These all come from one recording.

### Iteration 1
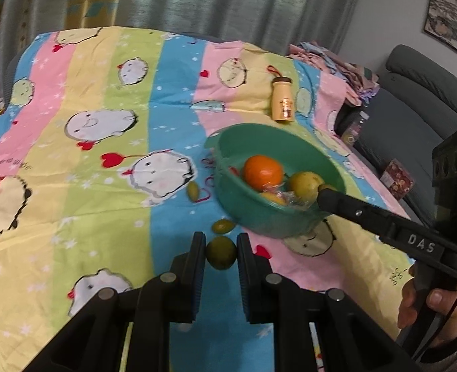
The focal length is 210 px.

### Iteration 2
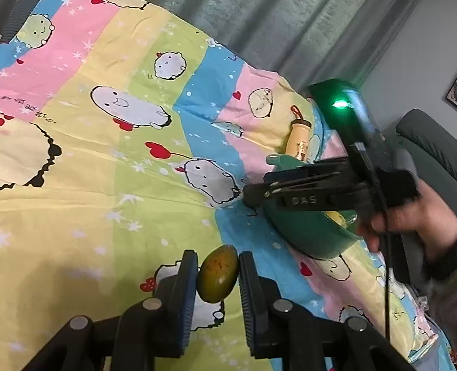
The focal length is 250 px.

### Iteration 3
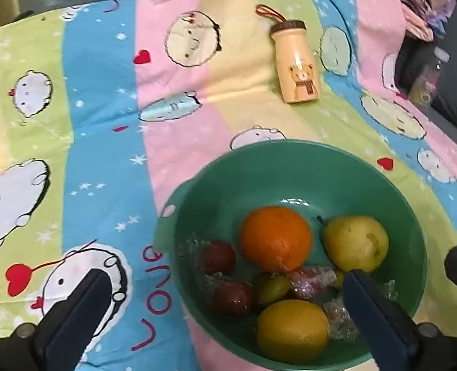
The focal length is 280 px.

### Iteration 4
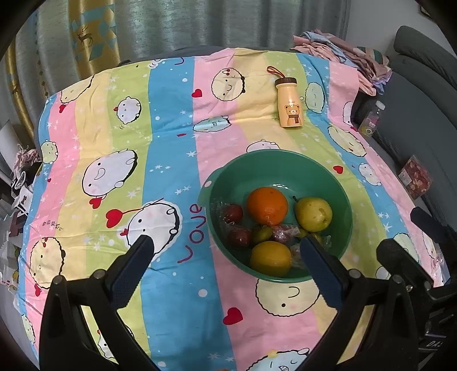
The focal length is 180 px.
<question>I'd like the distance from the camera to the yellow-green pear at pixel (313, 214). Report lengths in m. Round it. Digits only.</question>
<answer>0.24</answer>
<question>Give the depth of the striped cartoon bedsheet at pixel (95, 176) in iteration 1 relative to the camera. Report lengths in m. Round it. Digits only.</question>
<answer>0.26</answer>
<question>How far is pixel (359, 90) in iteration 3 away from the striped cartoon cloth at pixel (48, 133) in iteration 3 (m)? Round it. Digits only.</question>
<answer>0.61</answer>
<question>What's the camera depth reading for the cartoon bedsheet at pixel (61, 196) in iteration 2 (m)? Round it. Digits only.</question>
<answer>0.18</answer>
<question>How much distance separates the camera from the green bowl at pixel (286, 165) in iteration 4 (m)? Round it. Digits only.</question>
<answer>0.29</answer>
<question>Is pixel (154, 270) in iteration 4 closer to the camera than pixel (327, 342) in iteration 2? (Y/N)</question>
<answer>N</answer>
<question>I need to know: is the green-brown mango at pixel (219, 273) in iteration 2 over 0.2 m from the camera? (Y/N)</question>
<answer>N</answer>
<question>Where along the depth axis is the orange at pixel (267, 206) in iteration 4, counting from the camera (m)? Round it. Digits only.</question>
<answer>0.25</answer>
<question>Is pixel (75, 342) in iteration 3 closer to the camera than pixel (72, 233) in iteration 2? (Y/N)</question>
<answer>Y</answer>
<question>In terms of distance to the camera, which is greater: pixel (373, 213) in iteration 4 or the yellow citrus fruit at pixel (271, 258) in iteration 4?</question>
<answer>pixel (373, 213) in iteration 4</answer>
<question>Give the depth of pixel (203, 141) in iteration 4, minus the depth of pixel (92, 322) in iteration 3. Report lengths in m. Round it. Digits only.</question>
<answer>0.33</answer>
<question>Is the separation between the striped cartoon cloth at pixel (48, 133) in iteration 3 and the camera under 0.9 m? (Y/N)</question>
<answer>Y</answer>
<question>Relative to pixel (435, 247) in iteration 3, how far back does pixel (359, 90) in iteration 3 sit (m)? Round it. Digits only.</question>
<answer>0.26</answer>
